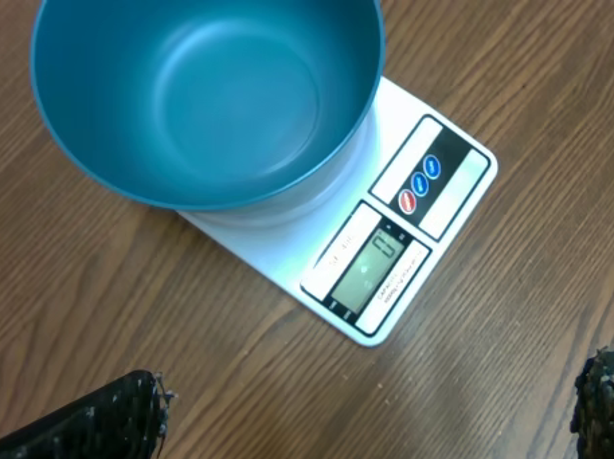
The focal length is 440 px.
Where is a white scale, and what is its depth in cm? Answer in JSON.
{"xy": [347, 239], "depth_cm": 27.1}
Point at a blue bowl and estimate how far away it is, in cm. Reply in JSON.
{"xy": [203, 94], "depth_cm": 26.7}
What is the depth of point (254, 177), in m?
0.262
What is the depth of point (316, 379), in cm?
27.5
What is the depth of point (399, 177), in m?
0.280
